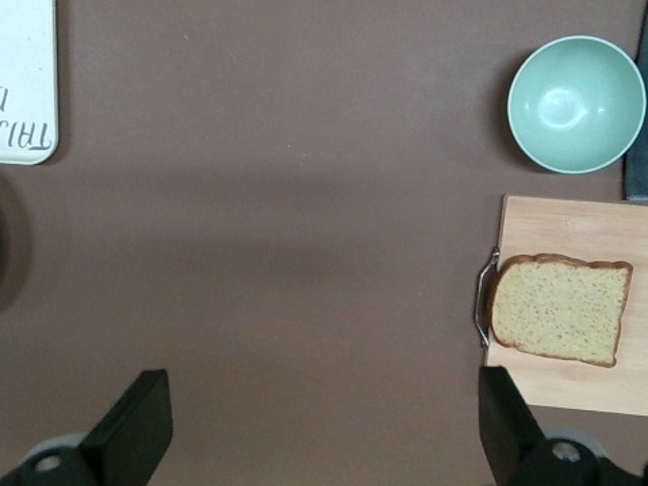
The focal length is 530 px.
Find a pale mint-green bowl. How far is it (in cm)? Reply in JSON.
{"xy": [578, 94], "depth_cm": 54.7}
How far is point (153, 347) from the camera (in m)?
0.616
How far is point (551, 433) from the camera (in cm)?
59.6
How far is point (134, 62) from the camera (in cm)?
57.7
